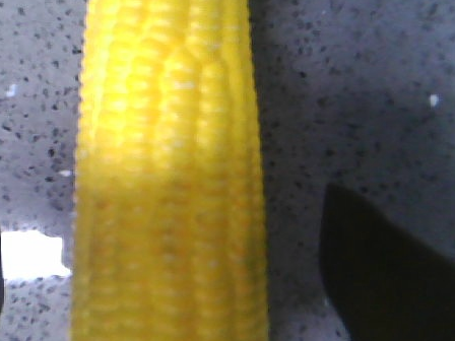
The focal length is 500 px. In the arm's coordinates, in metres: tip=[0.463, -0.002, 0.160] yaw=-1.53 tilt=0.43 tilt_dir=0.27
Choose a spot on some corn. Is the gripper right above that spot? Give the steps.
Corn: at (171, 265)
Going straight down, the gripper lands at: (168, 243)
Error right in the image ≈ 0.002 m
Error up in the image ≈ -0.003 m
Image right, in the arm's axes = (cos(yaw), sin(yaw)) = (cos(-1.53), sin(-1.53)) = (0.041, -0.999)
Image up, in the arm's axes = (-sin(yaw), cos(yaw)) = (0.999, 0.041)
Move = error right × image right + error up × image up = 0.002 × (0.041, -0.999) + (-0.003) × (0.999, 0.041) = (-0.003, -0.002) m
New position = tip + move = (0.463, -0.002) + (-0.003, -0.002) = (0.460, -0.004) m
Distance to move = √((-0.003)² + (-0.002)²) = 0.004 m
Lined up (within 0.02 m)? 0.004 < 0.02, so yes
